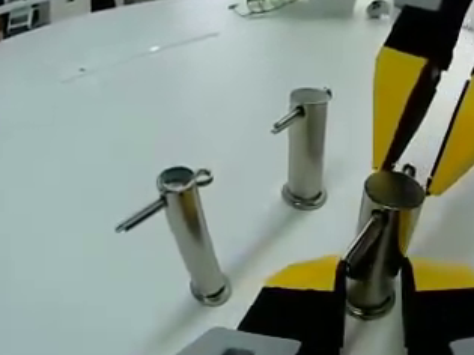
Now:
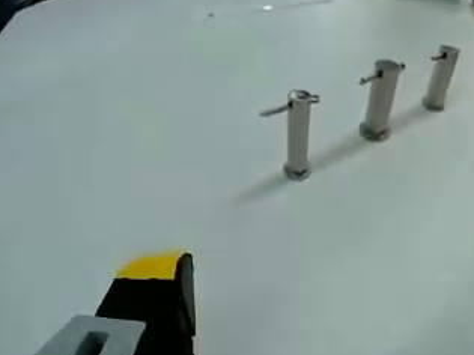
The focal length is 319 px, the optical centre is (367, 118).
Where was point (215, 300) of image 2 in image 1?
out of view
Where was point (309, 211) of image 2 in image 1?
out of view
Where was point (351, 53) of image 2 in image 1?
[248, 90]
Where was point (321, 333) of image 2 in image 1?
out of view
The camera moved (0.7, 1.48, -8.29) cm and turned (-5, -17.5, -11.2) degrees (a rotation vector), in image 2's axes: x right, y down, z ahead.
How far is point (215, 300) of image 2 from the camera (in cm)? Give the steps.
Same point in image 1: out of view, so can't triangulate
Depth by eye ≈ 13.0 cm
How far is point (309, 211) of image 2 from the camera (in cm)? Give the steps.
Same point in image 1: out of view, so can't triangulate
Depth by eye ≈ 19.2 cm
